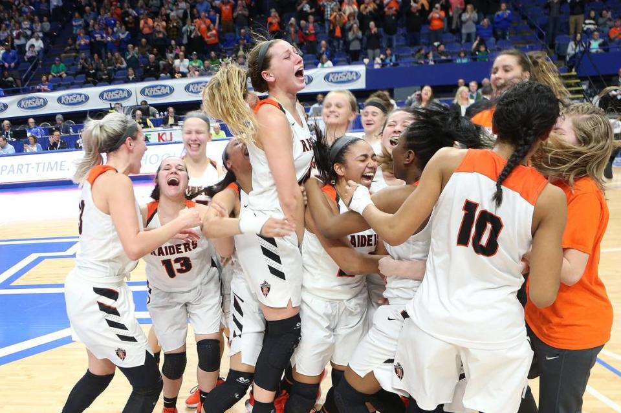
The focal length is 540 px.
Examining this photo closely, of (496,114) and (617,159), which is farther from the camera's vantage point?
(617,159)

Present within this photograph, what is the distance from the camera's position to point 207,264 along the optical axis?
3.60m

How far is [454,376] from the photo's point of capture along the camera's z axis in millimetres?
2223

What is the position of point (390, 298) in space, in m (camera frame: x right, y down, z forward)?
(0.41, 0.47, 2.72)

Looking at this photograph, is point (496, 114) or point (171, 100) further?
point (171, 100)

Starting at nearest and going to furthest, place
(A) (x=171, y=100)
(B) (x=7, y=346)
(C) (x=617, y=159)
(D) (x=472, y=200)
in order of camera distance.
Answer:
(D) (x=472, y=200) < (B) (x=7, y=346) < (C) (x=617, y=159) < (A) (x=171, y=100)

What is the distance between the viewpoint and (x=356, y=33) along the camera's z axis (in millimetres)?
17781

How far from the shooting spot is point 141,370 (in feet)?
9.43

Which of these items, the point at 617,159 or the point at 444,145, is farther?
the point at 617,159

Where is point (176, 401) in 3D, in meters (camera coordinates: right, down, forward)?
(-0.91, 1.33, 3.65)

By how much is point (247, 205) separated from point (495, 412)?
1635 mm

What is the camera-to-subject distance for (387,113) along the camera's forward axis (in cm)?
474

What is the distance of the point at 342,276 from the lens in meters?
2.96

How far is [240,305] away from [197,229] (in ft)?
2.03

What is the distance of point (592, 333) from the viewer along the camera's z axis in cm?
235

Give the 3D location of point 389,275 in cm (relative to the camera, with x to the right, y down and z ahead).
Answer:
(38, 34, 260)

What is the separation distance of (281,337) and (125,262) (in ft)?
3.22

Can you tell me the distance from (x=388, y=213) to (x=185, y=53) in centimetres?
1897

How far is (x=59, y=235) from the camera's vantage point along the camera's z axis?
8.74m

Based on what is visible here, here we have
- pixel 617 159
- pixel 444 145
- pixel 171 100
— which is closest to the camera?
pixel 444 145

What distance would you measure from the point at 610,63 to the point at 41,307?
1658cm

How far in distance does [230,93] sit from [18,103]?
19115 millimetres

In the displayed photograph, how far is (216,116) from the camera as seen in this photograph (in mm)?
2809
